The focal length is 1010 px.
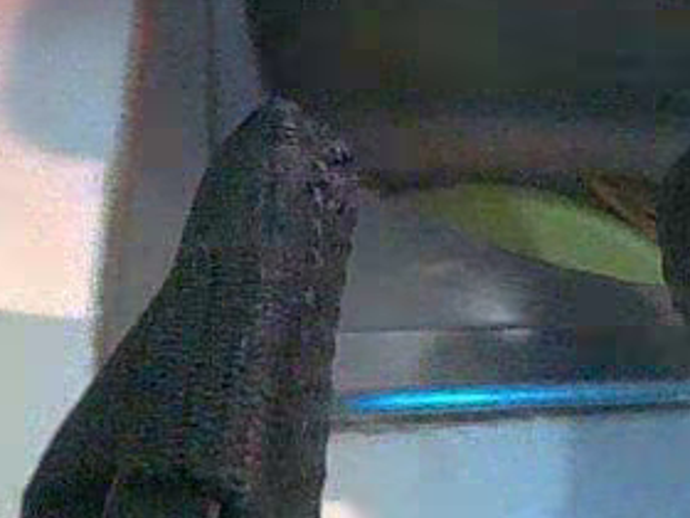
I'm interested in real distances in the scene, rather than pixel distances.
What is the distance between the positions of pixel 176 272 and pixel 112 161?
0.175m

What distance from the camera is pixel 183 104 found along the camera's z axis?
26.9 cm

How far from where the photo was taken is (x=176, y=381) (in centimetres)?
6.8

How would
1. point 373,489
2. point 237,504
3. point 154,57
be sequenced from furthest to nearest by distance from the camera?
point 154,57, point 373,489, point 237,504

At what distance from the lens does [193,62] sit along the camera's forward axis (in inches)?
11.50

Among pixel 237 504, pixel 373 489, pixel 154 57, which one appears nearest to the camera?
pixel 237 504

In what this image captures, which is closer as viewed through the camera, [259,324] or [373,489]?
[259,324]

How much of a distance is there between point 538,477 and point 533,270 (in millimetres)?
56

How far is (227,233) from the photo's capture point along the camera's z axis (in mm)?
82

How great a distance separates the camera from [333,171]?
99 millimetres

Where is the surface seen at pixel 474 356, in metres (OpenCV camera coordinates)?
(0.026, 0.020, 0.206)

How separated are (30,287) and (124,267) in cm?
1.8

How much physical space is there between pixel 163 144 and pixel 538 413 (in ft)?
0.374

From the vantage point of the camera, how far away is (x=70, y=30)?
302 millimetres

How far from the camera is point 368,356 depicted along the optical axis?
20.2 cm

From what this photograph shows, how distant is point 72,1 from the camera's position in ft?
1.041

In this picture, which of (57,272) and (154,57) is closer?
(57,272)

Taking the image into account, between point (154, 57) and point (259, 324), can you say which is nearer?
point (259, 324)

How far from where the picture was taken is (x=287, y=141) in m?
0.097

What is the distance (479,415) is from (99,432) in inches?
5.41

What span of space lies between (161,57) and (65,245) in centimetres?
9.0

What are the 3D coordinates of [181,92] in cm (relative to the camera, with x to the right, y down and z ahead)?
(-4.5, -4.5, 27.6)

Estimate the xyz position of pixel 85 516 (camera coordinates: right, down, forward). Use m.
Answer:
(-0.016, 0.015, 0.064)
